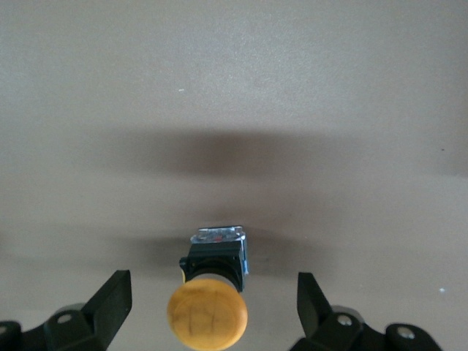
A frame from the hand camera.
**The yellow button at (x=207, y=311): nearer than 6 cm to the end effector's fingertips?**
Yes.

